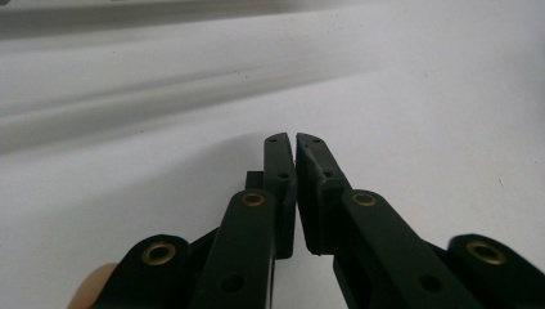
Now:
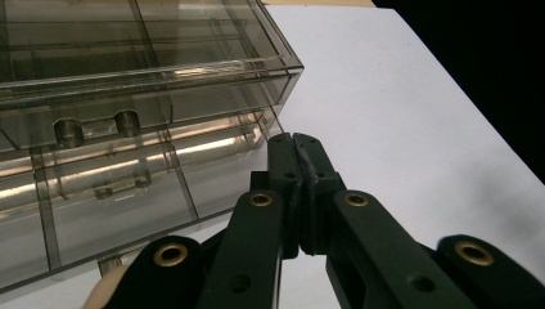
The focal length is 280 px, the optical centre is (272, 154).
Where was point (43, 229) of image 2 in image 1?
out of view
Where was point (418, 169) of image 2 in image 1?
[499, 25]
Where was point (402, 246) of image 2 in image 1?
on the gripper
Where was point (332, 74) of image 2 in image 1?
out of view
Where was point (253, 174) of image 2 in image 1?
on the gripper
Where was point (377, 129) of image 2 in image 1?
out of view
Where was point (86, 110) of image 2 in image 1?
out of view
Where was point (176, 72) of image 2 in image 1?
out of view
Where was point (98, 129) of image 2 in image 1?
out of view
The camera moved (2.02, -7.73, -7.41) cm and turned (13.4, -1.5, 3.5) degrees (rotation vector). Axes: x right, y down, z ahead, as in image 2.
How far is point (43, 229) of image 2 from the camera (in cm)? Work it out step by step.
Same point in image 1: out of view, so can't triangulate
Estimated depth: about 17.7 cm
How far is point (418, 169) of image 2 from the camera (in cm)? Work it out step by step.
Same point in image 1: (499, 25)
Lens distortion: small
Corrected for the turn = (499, 25) rotated by (-13.4, 1.5, -3.5) degrees = (487, 83)
Disparity in y = 83 - 169 = -86 px
Pixels from centre = 83 - 154 = -71 px
Depth = (focal length * move down - pixels from centre * move ahead) / disparity = (280 * (-7.73) - (-71) * (-7.41)) / (-86) = (-2164.4 - 526.11) / (-86) = -2690.51 / (-86) = 31.3 cm
